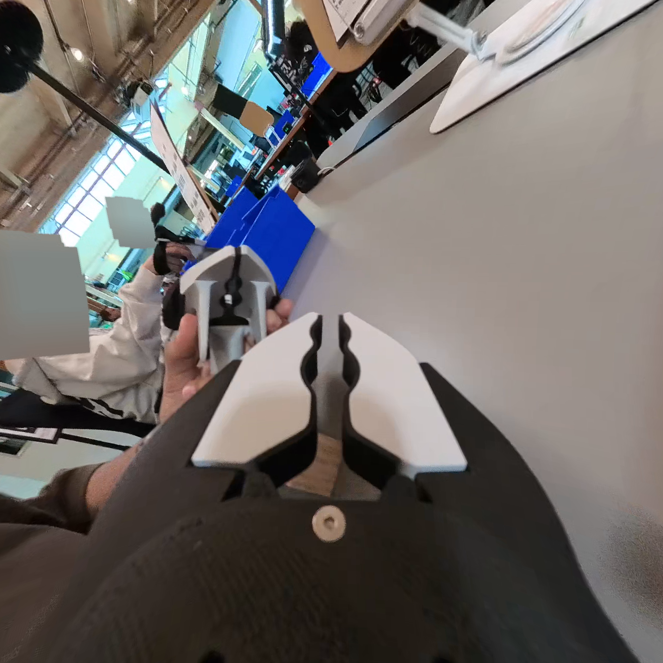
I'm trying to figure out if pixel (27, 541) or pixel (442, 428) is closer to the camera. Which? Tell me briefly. Pixel (442, 428) is nearer the lens.
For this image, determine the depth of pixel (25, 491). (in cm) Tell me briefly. Somewhere near 284.4 cm.
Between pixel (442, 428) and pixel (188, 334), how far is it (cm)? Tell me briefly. Best guess: 18.6 cm.
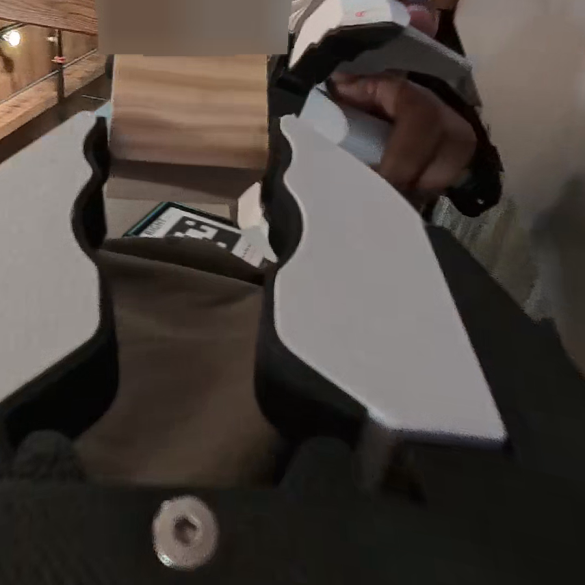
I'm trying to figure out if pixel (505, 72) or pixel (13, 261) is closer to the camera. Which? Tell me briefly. Pixel (13, 261) is nearer the lens.
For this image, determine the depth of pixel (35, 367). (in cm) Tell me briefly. Somewhere near 6.9 cm.
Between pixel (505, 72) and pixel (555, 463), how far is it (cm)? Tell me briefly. Best guess: 40.0 cm.
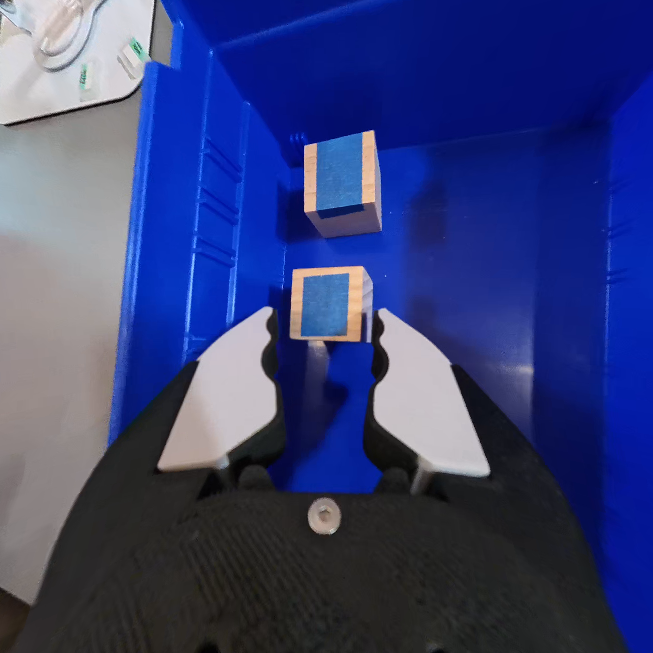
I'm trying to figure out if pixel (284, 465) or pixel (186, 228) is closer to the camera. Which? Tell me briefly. Pixel (186, 228) is nearer the lens.
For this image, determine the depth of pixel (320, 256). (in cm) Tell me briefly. Somewhere near 18.7 cm.
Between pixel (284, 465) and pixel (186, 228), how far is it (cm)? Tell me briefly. Best guess: 15.6 cm.
